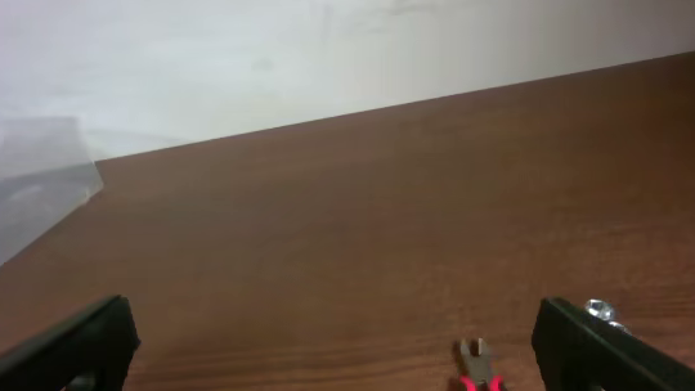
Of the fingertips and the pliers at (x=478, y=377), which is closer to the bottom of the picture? The pliers at (x=478, y=377) is nearer the bottom of the picture than the fingertips.
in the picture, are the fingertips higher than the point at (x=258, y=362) Yes.
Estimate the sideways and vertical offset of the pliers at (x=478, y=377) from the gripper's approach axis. The gripper should go 8.7 centimetres right and 14.6 centimetres down.
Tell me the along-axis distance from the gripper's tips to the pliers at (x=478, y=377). Roughly 9.9 centimetres.
